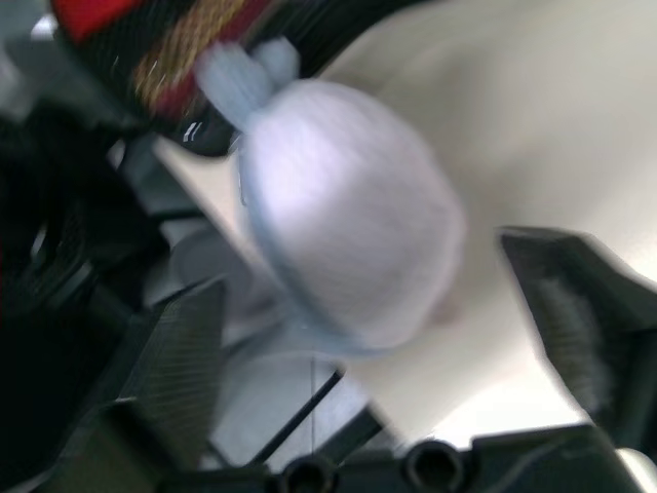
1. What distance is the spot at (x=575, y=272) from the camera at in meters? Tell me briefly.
0.075 m or so.
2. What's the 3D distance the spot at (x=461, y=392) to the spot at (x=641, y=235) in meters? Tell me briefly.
Straight line: 0.096 m.
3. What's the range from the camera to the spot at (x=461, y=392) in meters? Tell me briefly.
Depth: 0.163 m.
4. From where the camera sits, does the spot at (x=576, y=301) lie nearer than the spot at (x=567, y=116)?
yes
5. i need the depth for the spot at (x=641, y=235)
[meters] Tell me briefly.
0.161 m from the camera.
